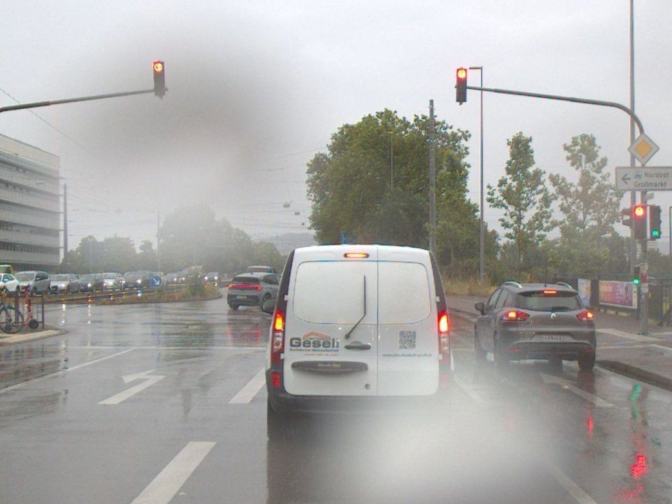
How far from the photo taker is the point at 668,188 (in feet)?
86.7

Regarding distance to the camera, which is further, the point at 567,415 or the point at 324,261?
the point at 567,415

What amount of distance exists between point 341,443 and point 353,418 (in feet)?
0.78

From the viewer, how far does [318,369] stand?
30.6 feet

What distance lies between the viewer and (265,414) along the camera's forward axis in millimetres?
9295

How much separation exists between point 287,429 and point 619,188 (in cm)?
1903

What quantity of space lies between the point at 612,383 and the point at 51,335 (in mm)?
14544

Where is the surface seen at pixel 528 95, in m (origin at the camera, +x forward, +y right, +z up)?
(26.85, 4.99, 3.87)

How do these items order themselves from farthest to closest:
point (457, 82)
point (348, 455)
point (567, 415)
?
1. point (457, 82)
2. point (567, 415)
3. point (348, 455)

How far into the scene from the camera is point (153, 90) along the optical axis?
26638 mm

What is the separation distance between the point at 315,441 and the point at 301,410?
29 centimetres

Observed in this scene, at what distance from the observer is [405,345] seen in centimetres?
936

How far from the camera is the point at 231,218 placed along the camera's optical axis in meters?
9.39

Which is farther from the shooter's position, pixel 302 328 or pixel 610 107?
pixel 610 107

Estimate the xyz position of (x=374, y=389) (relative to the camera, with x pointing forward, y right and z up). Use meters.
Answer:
(9.30, 0.35, -1.17)

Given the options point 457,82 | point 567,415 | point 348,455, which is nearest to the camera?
point 348,455

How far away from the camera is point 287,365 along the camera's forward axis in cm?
934

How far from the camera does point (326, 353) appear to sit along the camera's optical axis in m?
9.37

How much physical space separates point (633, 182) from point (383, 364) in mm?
18756

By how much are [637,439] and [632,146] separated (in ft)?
58.9

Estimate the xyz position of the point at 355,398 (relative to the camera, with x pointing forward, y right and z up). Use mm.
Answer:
(9245, 175, -1246)

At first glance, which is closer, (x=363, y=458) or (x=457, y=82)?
(x=363, y=458)

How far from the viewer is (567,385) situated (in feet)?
48.8
